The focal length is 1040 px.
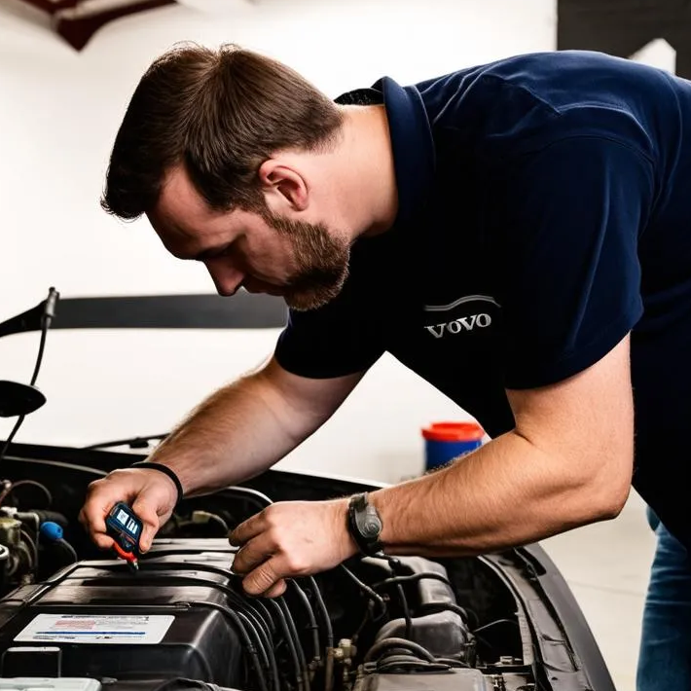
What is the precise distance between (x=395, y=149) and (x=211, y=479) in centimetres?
72

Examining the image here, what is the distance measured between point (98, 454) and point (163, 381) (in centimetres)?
558

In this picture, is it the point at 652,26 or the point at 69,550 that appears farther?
the point at 652,26

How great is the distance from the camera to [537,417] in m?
1.30

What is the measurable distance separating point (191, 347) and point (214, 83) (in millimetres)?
6399

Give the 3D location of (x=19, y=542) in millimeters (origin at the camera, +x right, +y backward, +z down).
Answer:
(-569, -1786, 344)

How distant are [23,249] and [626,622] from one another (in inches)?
223

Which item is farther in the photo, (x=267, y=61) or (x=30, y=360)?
(x=30, y=360)

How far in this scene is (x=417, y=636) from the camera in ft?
5.02

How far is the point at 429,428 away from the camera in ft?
19.9

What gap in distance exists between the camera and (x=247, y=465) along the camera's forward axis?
189 centimetres

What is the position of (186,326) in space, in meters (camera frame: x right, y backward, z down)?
(-1.18, -7.68, -0.14)

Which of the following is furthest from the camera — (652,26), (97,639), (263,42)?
(263,42)

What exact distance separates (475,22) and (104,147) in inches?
123

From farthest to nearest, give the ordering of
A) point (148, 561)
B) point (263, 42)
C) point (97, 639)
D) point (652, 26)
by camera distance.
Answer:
point (263, 42)
point (652, 26)
point (148, 561)
point (97, 639)

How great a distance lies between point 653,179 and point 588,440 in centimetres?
33

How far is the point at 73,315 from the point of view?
8151 mm

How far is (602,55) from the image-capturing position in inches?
57.9

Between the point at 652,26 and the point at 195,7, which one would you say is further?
the point at 195,7

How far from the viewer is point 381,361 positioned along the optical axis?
671cm

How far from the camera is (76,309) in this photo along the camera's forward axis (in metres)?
8.14

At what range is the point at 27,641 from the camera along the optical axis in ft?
4.21

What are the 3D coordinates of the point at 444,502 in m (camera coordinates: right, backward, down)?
(0.13, -1.36, 0.20)
